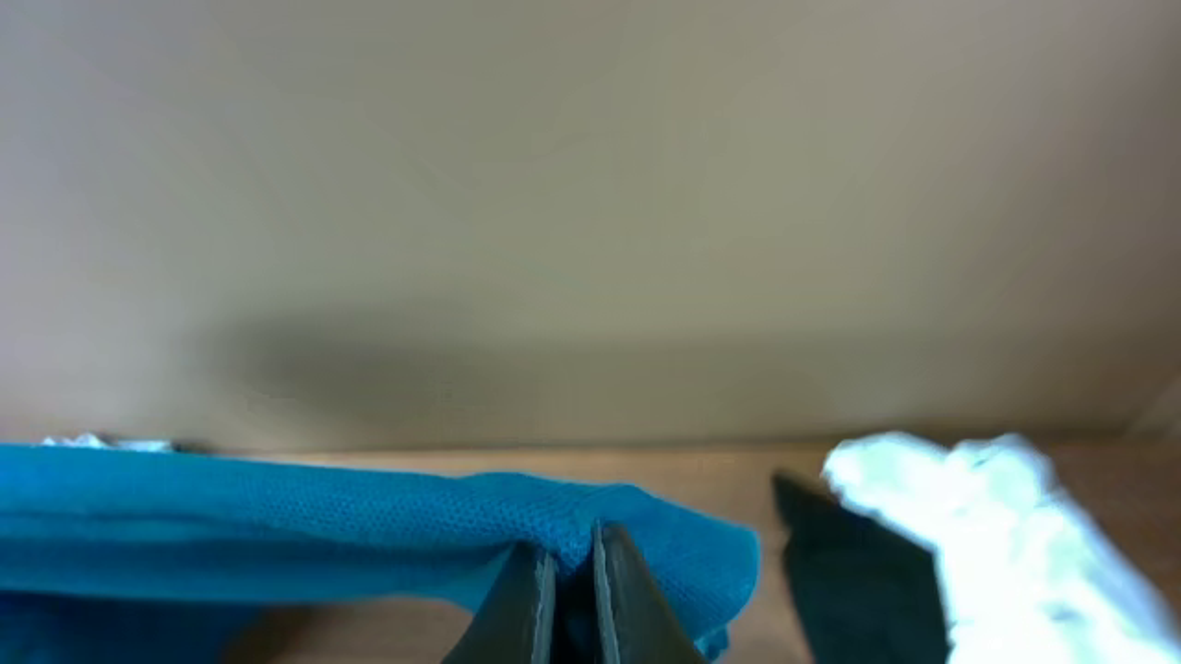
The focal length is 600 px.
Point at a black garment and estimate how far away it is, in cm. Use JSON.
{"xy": [858, 570], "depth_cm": 52.3}
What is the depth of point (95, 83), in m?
0.379
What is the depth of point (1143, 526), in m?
0.528
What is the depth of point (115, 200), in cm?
45.4
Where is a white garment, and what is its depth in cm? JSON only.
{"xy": [1052, 602], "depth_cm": 47.4}
